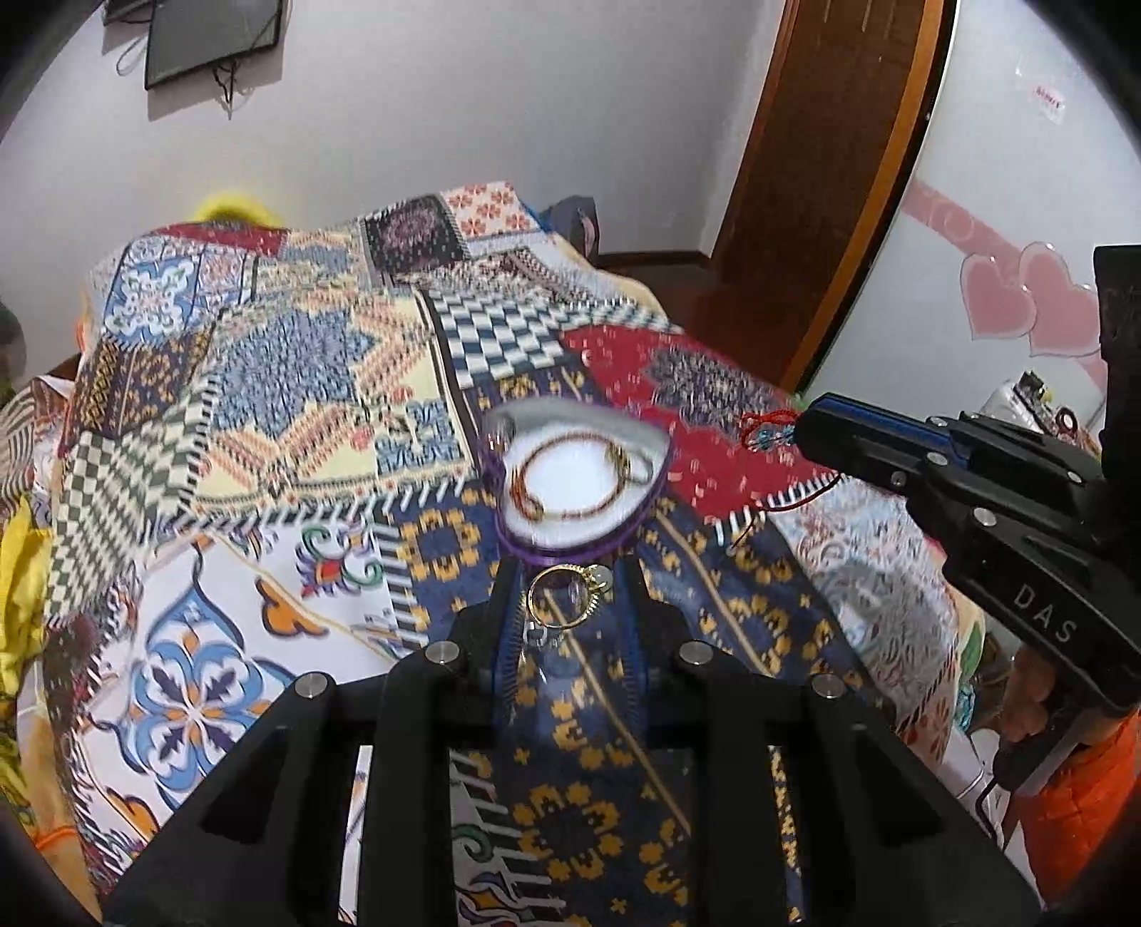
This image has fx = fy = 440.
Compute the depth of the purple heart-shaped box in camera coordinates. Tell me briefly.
Approximately 0.213 meters.

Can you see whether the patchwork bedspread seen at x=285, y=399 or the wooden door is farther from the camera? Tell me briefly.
The more distant is the wooden door.

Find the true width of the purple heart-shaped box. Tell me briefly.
My estimate is 0.083 meters.

